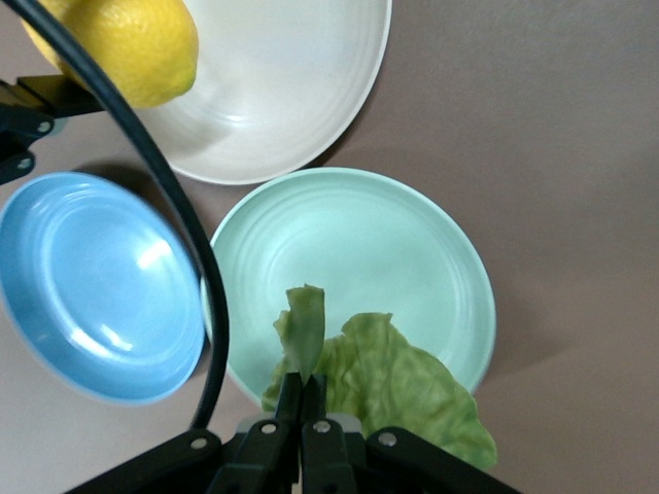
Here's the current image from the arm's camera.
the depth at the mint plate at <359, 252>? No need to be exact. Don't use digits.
two hundred sixty millimetres
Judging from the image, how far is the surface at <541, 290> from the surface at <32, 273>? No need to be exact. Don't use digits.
three hundred ninety-two millimetres
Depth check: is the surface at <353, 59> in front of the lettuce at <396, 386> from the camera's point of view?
no
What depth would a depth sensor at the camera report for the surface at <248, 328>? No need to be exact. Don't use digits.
two hundred ninety-six millimetres
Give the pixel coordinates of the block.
can't see any block
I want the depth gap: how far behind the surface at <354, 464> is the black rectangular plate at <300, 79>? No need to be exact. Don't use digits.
not in view
